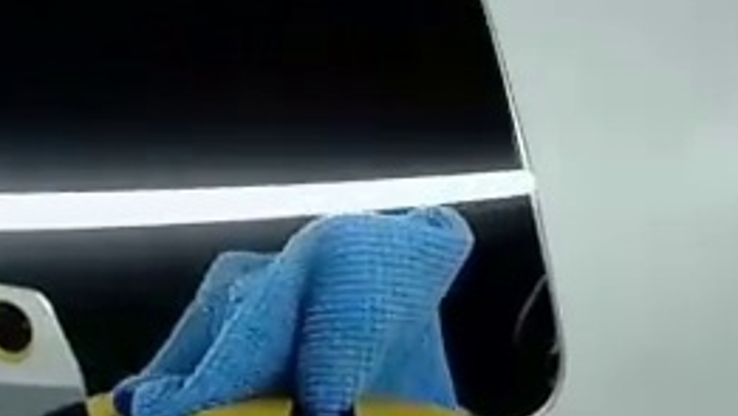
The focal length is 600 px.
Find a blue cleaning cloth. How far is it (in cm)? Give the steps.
Position in the image: (329, 318)
Opposite edges: (287, 245), (300, 409)
Size in the image = sqrt((300 - 287)^2 + (409 - 245)^2) = 165 px
True size ≈ 3.4 cm
Distance from the camera = focal length * true size / size in the image = 600 * 3.4 / 165 = 12.4 cm
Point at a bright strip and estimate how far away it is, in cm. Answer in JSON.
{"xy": [72, 210], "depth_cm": 12.4}
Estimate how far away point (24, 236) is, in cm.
11.7
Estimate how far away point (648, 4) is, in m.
0.299
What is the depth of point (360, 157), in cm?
16.4
